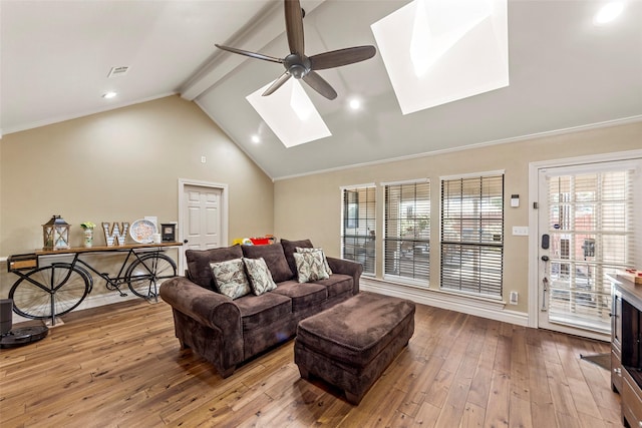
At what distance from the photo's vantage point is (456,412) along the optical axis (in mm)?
1739

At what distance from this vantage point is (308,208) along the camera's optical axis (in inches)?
219

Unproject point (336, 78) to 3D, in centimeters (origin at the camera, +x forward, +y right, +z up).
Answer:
(328, 20, 177)

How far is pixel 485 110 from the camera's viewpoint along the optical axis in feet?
9.96

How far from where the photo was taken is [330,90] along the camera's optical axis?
2.58 metres

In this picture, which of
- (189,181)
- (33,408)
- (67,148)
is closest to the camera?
(33,408)

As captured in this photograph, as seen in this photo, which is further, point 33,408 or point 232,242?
point 232,242

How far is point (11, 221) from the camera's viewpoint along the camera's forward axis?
3.15 meters

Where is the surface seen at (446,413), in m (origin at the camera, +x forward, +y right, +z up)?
(1.73, 0.87, -1.38)

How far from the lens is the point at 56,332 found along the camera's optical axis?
114 inches

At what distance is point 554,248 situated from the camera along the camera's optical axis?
9.95 ft

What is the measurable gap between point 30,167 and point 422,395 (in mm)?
5163

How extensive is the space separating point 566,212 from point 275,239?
4967mm

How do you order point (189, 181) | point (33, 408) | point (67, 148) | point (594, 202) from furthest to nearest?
point (189, 181) → point (67, 148) → point (594, 202) → point (33, 408)

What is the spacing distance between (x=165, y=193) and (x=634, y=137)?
6355mm

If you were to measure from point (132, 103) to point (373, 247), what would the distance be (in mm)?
4747

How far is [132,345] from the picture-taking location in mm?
2617

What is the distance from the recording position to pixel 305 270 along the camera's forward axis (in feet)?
11.1

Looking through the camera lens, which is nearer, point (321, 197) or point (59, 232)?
point (59, 232)

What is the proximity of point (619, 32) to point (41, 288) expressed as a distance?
6.59 meters

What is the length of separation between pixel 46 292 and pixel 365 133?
16.5 ft

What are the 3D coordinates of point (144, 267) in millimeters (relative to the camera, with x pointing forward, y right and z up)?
(4156, -2920, -882)

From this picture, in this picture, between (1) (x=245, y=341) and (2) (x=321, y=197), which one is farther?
(2) (x=321, y=197)
